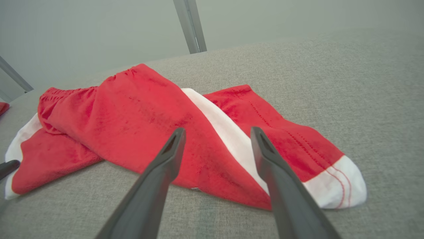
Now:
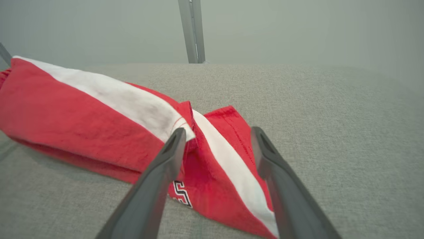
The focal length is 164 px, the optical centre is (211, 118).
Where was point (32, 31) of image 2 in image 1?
[38, 51]
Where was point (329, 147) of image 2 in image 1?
[351, 107]
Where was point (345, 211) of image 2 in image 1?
[380, 166]
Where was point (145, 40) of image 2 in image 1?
[146, 41]
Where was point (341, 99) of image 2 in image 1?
[356, 59]
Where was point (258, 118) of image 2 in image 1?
[271, 91]
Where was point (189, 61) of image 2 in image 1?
[191, 55]
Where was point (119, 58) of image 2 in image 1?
[123, 63]
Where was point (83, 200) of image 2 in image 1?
[111, 191]
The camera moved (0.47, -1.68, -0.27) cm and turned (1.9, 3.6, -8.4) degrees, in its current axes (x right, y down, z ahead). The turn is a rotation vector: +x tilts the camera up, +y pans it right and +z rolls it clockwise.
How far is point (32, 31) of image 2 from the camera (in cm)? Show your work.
Same point in image 1: (38, 51)
Lens distortion: too large to triangulate
Depth ≈ 69.1 cm
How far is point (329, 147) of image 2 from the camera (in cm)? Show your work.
Same point in image 1: (351, 107)
Lens distortion: small
With the camera's turn undone = (351, 107) rotated by (-1.9, -3.6, 8.4) degrees = (334, 132)
Shift in y = 132 − 147 = -15 px
Pixels from centre = 132 − 118 = 14 px
Depth = (focal length × move down − pixels from centre × move ahead) ÷ shift = (164 × (-1.68) − 14 × (-0.27)) ÷ (-15) = (-275.52 − (-3.78)) ÷ (-15) = -271.74 ÷ (-15) = 18.1 cm
